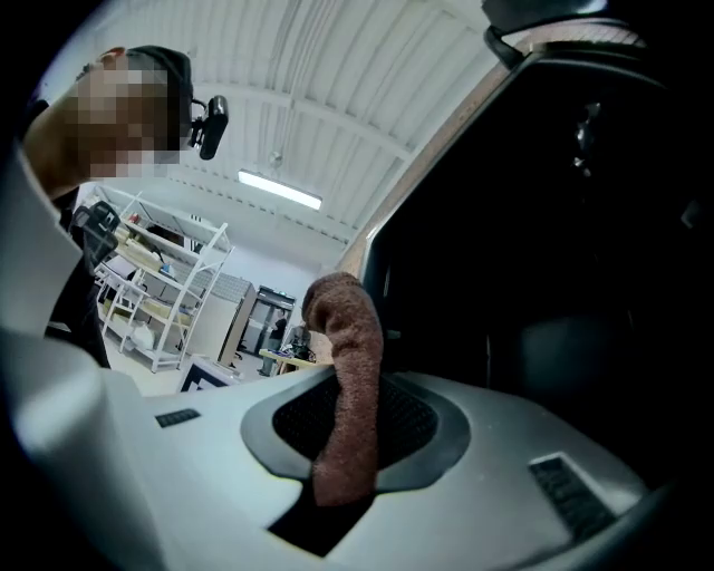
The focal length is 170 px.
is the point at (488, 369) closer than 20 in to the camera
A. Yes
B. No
A. Yes

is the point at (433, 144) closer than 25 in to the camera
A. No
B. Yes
A. No

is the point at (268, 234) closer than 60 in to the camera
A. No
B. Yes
A. No

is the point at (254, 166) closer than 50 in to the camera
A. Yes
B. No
B. No

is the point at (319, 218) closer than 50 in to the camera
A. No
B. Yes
A. No

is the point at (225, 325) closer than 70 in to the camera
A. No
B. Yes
A. No

